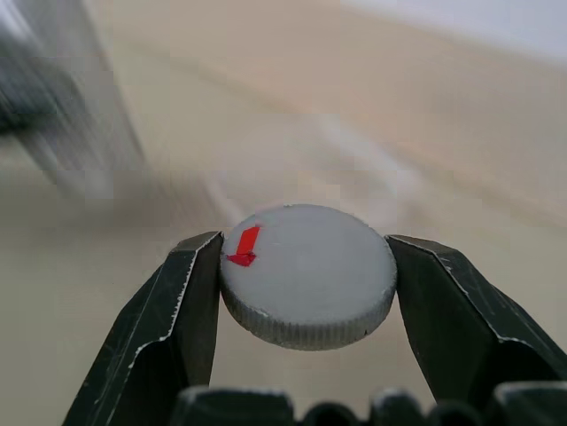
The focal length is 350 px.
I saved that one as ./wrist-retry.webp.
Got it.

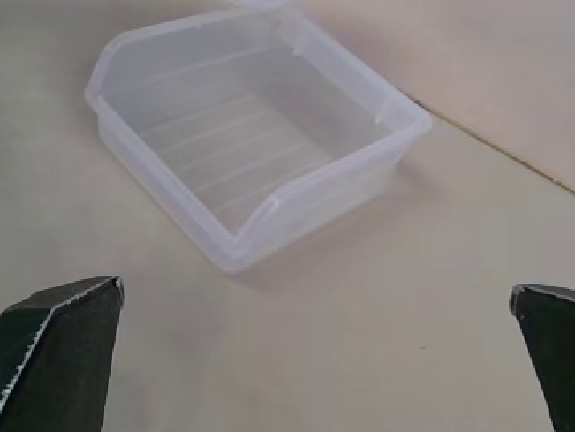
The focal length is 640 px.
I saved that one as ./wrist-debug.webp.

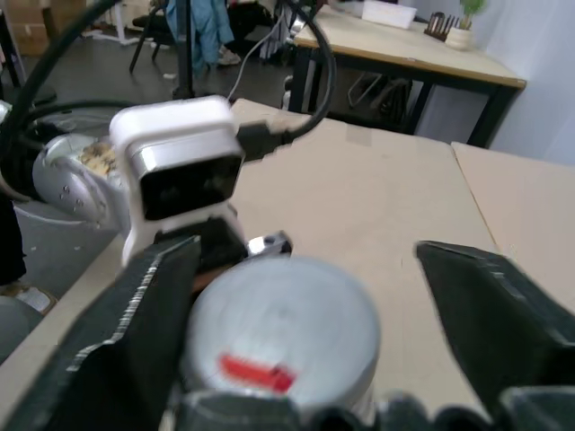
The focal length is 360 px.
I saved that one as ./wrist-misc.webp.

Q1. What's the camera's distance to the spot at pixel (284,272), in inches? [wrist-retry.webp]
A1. about 4 inches

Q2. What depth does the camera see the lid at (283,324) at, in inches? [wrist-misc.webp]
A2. about 3 inches

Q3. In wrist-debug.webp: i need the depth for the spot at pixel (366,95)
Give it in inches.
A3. about 12 inches

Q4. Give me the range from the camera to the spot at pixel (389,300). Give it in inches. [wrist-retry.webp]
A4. about 3 inches

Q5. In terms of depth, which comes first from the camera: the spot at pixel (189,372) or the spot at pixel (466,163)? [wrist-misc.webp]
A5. the spot at pixel (189,372)

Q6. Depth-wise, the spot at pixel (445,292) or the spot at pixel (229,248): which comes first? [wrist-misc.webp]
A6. the spot at pixel (445,292)

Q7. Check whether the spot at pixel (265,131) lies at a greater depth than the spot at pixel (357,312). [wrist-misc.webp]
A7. yes

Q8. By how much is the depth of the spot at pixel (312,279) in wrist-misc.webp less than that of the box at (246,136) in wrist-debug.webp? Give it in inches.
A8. 8 inches

